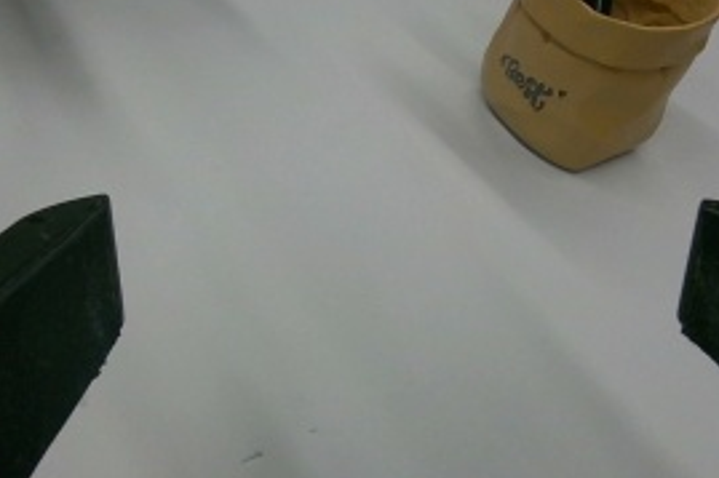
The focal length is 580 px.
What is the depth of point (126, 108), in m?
0.272
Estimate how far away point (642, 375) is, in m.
0.198
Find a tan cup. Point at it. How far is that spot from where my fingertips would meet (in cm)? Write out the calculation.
Where the fingertips would meet: pixel (394, 225), depth ~ 11.2 cm
Tan cup: pixel (584, 68), depth ~ 22.7 cm
Forward = object depth - fingertip depth = 22.7 - 11.2 = 11.5 cm
Right of the fingertips ~ 8.4 cm
Down from the fingertips ~ -5.3 cm
Distance = sqrt(forward**2 + right**2 + down**2) = sqrt(11.5**2 + 8.4**2 + (-5.3)**2) = 15.2 cm
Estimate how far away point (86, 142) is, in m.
0.255
